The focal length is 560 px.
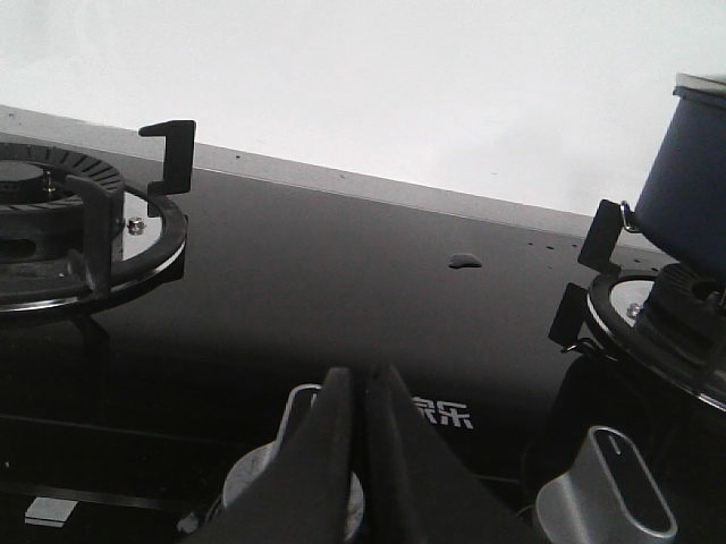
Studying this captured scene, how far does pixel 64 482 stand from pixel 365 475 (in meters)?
0.135

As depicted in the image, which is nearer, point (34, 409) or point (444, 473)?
point (444, 473)

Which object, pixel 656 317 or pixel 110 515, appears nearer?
pixel 110 515

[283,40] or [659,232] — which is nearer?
[659,232]

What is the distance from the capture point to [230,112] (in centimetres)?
54.2

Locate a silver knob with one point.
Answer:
(250,473)

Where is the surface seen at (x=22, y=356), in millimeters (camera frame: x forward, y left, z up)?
(229, 138, -43)

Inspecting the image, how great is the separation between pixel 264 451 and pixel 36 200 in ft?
0.698

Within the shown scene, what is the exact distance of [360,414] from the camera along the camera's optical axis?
0.321 feet

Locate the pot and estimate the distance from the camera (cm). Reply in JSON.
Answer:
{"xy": [691, 181], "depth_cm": 29.7}

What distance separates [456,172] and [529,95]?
101 mm

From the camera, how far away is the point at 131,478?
0.604 ft

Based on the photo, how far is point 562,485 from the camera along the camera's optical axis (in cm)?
19.1

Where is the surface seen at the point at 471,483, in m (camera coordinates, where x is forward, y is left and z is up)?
(0.064, -0.012, -0.027)

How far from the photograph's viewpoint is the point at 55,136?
0.485 meters

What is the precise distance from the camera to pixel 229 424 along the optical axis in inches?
8.46

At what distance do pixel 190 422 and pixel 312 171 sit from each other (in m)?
0.359

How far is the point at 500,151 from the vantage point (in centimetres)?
57.0

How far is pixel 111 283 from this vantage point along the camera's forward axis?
0.901ft
